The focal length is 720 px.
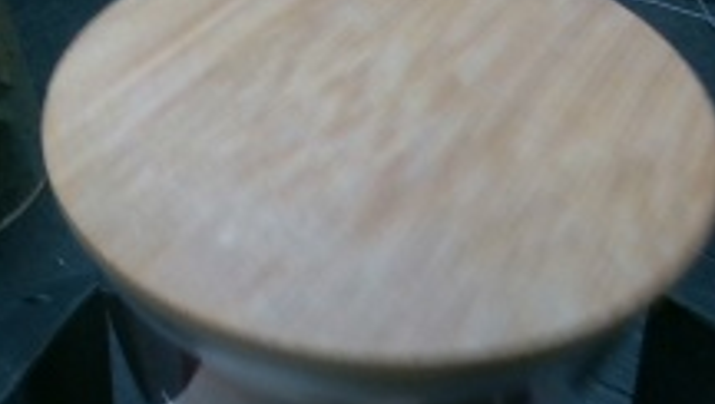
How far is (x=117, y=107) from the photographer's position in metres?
0.070

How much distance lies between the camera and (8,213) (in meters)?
0.173

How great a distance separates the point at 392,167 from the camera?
2.64 inches

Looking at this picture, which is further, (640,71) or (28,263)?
(28,263)

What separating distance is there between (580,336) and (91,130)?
0.047m

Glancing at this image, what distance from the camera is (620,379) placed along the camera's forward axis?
6.03 inches

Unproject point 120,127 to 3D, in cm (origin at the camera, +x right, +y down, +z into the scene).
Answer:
(-2.3, -0.7, 6.8)

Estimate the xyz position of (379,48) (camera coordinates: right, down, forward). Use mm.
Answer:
(2, -17, 81)

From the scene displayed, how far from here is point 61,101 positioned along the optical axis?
0.071m

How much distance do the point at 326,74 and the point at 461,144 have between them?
17mm

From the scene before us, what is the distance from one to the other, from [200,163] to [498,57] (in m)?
0.035

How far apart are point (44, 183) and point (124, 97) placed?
0.417ft

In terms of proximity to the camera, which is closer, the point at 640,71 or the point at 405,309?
the point at 405,309

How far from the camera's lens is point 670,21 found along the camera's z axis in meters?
1.885

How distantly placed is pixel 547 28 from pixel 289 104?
3.2cm

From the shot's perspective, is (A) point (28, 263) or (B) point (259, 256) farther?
(A) point (28, 263)

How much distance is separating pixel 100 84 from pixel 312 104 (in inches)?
0.85

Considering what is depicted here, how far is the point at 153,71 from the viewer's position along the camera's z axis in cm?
7.5

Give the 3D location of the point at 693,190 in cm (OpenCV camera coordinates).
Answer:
(3.0, -0.1, 6.7)

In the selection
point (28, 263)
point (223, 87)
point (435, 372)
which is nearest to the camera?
point (435, 372)

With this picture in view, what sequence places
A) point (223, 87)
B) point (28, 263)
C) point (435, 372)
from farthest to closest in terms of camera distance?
point (28, 263) → point (223, 87) → point (435, 372)

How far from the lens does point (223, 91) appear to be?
0.073 m

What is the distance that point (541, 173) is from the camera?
0.068m
